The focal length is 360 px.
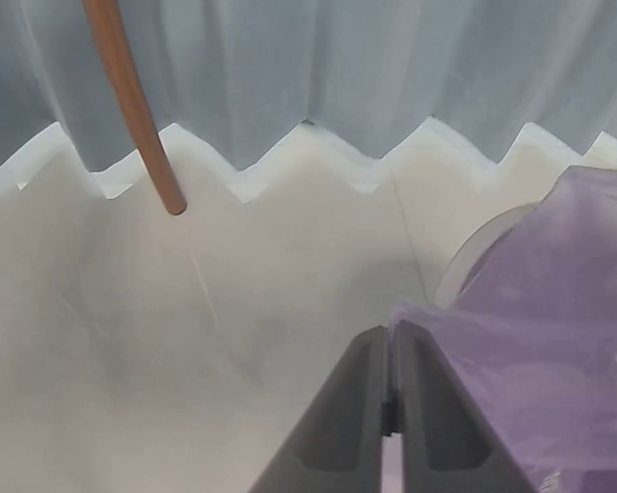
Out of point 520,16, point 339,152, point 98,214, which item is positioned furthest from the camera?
point 339,152

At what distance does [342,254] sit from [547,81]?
0.344 meters

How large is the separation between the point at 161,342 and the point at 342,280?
8.24 inches

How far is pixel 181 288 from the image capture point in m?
0.416

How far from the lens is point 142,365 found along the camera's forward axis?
37.0cm

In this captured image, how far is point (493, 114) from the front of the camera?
440 millimetres

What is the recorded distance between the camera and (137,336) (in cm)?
38.5

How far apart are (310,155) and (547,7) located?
0.385m

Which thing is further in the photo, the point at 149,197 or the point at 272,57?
the point at 149,197

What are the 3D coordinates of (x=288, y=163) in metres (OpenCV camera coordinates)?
(-0.031, -0.118, 0.516)

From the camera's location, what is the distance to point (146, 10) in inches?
13.33

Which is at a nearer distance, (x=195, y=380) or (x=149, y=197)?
(x=195, y=380)

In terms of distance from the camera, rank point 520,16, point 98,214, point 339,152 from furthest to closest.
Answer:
point 339,152 > point 98,214 > point 520,16

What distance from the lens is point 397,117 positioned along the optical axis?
0.417m

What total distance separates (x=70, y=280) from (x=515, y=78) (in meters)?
0.616

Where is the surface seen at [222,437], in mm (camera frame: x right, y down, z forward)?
(-85, 183, 338)

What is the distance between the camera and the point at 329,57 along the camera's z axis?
0.402 m

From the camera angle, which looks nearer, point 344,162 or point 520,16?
point 520,16

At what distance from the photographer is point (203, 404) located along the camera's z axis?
35.3cm

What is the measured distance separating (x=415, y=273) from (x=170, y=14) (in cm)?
41.5

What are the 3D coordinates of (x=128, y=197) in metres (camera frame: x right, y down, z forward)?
(-0.245, -0.056, 0.473)

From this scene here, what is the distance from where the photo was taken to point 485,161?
52.7 cm

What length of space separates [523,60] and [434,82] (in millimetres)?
134
